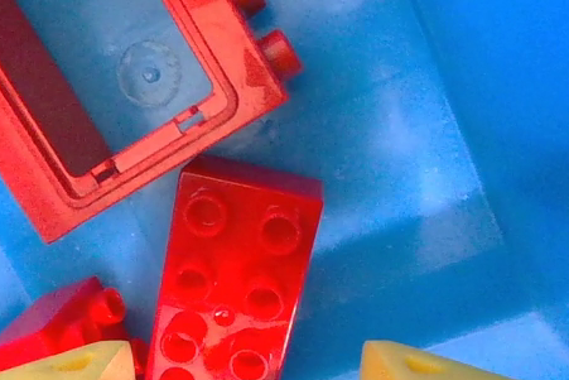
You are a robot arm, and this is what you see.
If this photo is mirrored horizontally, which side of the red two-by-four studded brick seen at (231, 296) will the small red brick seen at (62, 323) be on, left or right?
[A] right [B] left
A
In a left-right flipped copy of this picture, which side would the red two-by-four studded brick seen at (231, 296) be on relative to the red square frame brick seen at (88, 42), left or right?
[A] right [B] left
B
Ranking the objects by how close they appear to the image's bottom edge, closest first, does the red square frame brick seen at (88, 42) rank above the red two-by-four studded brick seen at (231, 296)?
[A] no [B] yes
A
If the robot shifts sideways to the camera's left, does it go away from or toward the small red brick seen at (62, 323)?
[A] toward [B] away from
A
